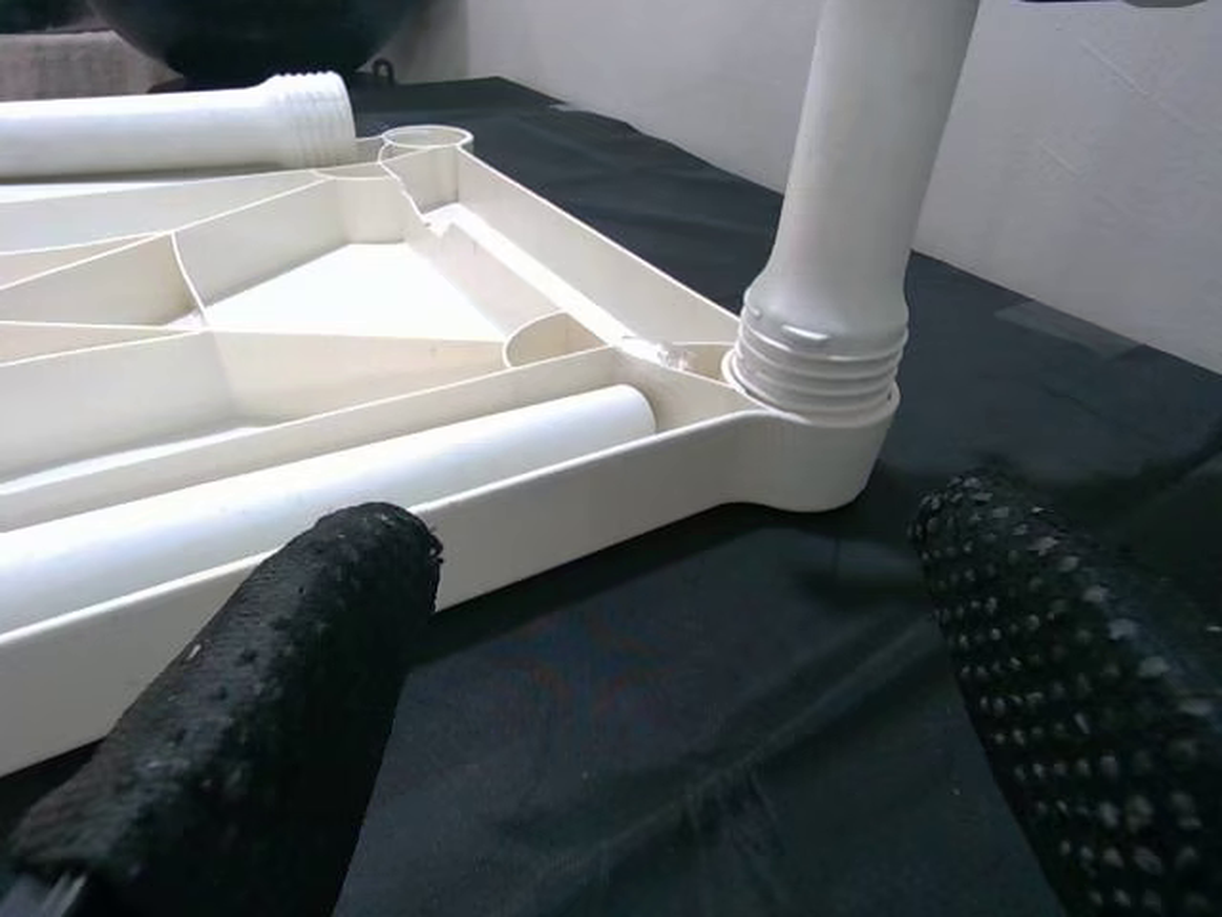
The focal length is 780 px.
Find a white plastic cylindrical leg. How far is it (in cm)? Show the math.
Pixel: (825, 314)
Endpoints: (789, 180), (918, 215)
Apparent size = √((918 - 789)² + (215 - 180)²) = 134 px
Physical size ≈ 3.8 cm
Distance from the camera = focal length × physical size / apparent size = 780 × 3.8 / 134 = 22.1 cm
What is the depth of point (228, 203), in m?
0.40
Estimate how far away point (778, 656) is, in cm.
21.6
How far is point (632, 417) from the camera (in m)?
0.26
